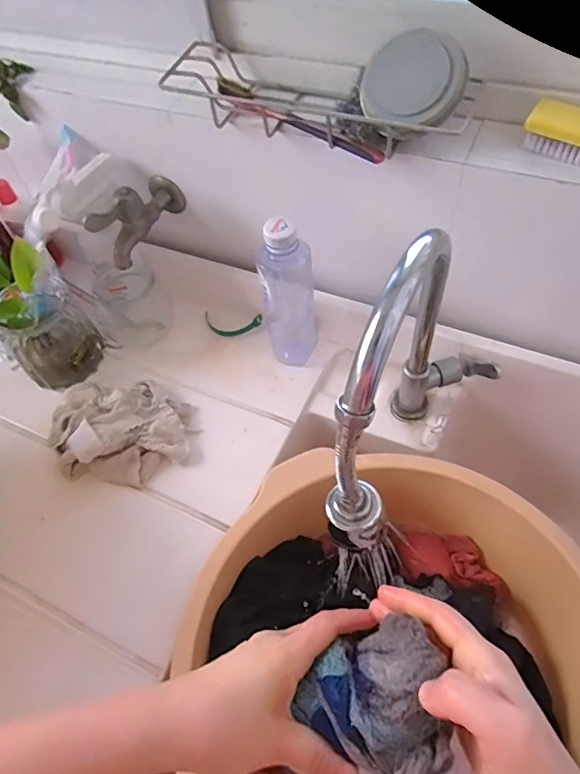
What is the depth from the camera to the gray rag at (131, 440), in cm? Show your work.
Edge pixels: (48, 434), (196, 434)
Real size across the line of sight ≈ 16.2 cm
Size in pixels = 196 − 48 = 148 px
Focal length ≈ 500 px
Depth = focal length × real size / size in pixels = 500 × 16.2 / 148 = 54.7 cm
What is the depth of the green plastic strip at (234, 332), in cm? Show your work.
Edge pixels: (205, 321), (262, 323)
Real size across the line of sight ≈ 7.3 cm
Size in pixels = √((262 − 205)² + (323 − 321)²) = 57 px
Depth = focal length × real size / size in pixels = 500 × 7.3 / 57 = 64.0 cm
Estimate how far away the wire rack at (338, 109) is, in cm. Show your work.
Edge pixels: (158, 80), (467, 127)
Real size across the line of sight ≈ 29.0 cm
Size in pixels = √((467 − 158)² + (127 − 80)²) = 313 px
Depth = focal length × real size / size in pixels = 500 × 29.0 / 313 = 46.3 cm
